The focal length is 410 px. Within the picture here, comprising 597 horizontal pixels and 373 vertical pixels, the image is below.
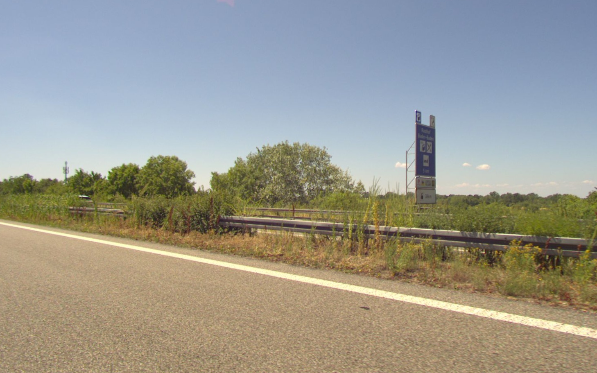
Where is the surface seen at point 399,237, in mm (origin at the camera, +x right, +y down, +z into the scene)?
(2094, 1038, 8428)

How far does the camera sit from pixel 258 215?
1251cm

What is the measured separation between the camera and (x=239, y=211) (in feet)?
42.1

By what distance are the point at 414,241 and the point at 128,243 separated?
8.41 metres

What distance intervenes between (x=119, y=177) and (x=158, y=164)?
35.0 feet

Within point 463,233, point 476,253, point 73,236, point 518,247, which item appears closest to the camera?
point 518,247

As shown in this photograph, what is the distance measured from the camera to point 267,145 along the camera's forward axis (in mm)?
56170

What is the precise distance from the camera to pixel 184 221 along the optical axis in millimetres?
13412

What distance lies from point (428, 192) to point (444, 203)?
2.27 m

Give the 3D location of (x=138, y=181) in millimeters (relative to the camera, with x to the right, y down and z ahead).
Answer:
(-24946, -763, 64746)

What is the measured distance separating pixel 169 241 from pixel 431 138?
921 inches

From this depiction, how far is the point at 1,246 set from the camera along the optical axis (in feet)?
40.0

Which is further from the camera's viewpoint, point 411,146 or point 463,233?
point 411,146

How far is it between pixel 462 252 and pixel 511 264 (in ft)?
2.97

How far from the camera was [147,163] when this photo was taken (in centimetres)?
6614

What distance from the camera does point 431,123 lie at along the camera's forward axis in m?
30.6

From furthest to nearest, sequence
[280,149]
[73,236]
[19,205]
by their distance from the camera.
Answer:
1. [280,149]
2. [19,205]
3. [73,236]

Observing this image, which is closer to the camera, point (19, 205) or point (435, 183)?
point (19, 205)

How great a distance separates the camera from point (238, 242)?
433 inches

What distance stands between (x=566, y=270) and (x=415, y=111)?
2354 centimetres

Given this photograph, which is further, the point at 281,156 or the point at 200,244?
the point at 281,156

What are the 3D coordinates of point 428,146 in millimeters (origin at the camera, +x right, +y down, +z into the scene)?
(9718, -2925, 30139)

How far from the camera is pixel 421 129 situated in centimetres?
2944
